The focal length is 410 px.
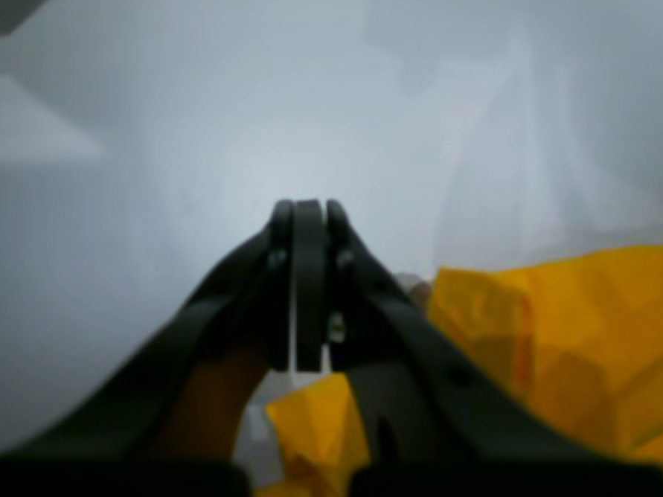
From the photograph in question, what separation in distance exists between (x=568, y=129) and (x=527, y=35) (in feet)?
0.175

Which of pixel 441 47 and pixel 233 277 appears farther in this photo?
pixel 441 47

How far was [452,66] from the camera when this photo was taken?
21.5 centimetres

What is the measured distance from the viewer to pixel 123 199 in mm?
242

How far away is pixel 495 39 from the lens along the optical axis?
8.37 inches

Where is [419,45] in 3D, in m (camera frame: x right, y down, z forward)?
(0.047, -0.109, 0.219)

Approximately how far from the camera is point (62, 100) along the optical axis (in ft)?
0.837

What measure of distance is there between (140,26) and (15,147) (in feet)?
0.385

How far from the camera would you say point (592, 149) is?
0.659 feet

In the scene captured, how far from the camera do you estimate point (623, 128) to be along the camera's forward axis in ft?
0.654

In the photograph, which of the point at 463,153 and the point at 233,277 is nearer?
the point at 233,277

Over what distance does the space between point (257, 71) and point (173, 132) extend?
0.063m

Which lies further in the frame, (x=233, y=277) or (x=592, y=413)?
(x=592, y=413)

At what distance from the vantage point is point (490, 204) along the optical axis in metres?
0.207

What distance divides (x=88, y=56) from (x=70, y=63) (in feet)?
0.046

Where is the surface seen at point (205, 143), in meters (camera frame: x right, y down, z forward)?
(-0.075, -0.063, 0.236)

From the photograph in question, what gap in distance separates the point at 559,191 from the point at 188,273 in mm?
200

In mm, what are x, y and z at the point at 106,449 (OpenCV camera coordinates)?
(-28, 25, 49)

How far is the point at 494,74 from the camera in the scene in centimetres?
21.1

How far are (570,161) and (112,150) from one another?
0.846ft

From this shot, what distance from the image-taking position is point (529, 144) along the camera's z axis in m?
0.206
